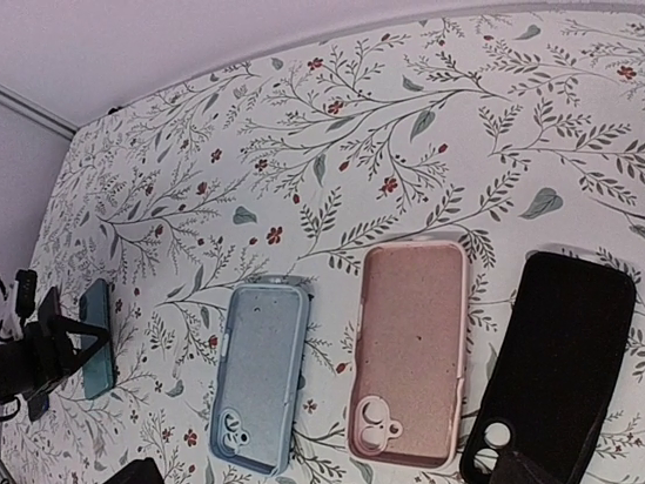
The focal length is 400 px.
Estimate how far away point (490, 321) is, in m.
0.240
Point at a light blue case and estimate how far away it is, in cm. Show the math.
Position in the image: (267, 316)
Endpoints: (245, 467), (271, 284)
Size in the image = √((271 - 245)² + (467 - 284)²) = 185 px
Physical size ≈ 15.2 cm
Depth = focal length × physical size / size in the image = 400 × 15.2 / 185 = 32.9 cm
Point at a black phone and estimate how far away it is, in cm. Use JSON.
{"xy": [546, 398], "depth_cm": 20.6}
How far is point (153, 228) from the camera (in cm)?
44.1
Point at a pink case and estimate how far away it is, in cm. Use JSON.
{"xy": [405, 402], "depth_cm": 25.0}
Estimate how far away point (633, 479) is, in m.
0.168
